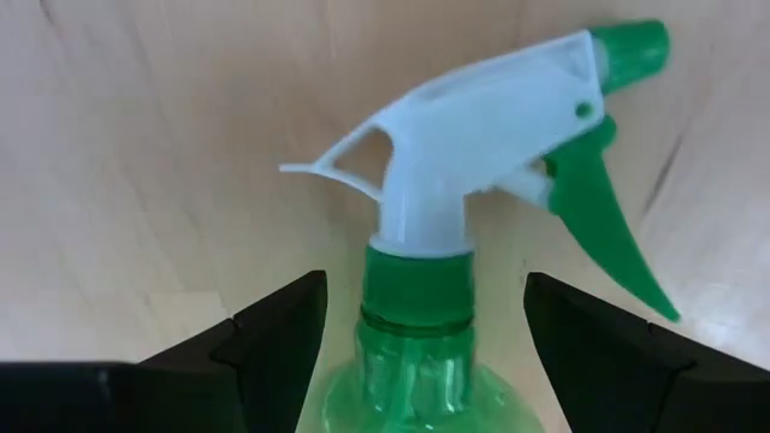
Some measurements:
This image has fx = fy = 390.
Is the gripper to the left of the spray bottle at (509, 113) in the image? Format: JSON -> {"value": true}
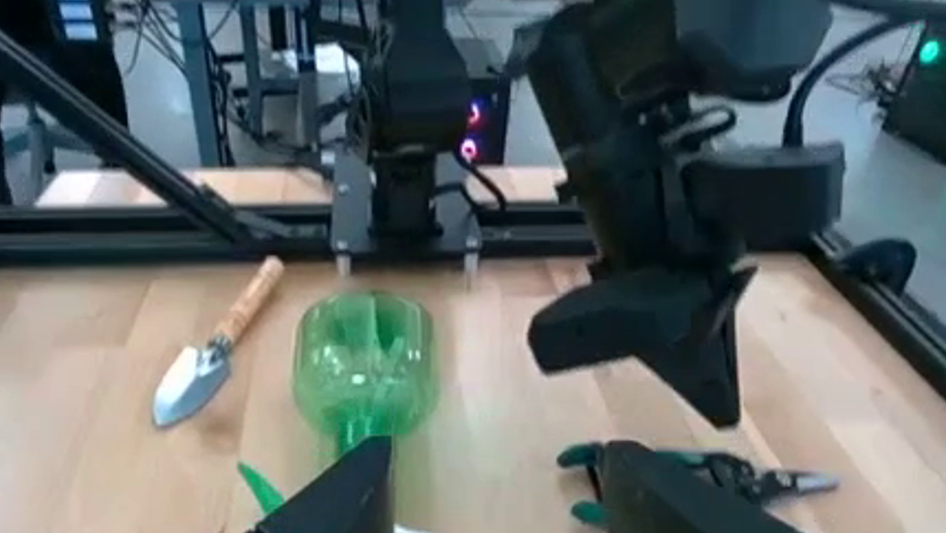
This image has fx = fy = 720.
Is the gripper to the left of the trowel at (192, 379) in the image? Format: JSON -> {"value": false}
